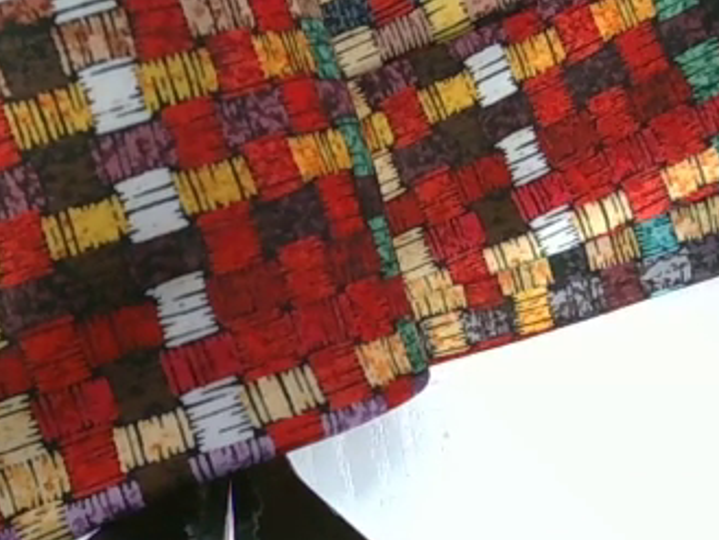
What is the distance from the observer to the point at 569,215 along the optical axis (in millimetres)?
137

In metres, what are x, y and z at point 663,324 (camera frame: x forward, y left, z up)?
(0.154, -0.050, -0.009)

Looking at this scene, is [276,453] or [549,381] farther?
[549,381]

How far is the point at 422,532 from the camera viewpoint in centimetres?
15.8

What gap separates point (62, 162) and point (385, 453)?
8.3cm

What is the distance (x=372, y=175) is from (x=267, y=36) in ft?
0.07

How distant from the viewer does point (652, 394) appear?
156mm

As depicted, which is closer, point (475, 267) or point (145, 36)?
point (145, 36)

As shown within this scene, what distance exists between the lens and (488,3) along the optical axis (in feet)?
0.43

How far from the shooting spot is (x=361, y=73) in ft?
0.43

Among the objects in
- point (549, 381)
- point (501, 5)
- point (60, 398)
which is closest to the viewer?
point (60, 398)

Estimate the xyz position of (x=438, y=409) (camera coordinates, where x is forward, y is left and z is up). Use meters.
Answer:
(0.153, -0.013, -0.024)

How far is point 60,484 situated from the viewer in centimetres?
9.5

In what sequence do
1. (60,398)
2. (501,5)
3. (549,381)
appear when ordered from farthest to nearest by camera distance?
(549,381)
(501,5)
(60,398)

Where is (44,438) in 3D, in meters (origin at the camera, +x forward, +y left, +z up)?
(0.095, 0.036, -0.019)

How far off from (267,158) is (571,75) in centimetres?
5.5

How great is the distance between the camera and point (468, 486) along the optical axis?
0.514 feet

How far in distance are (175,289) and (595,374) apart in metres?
0.09

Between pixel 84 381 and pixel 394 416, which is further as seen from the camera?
pixel 394 416

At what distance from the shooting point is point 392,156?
13.3 centimetres

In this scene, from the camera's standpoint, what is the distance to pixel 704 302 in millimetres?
154

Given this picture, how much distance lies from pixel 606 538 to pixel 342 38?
10.0cm

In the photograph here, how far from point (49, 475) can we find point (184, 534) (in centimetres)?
1.8
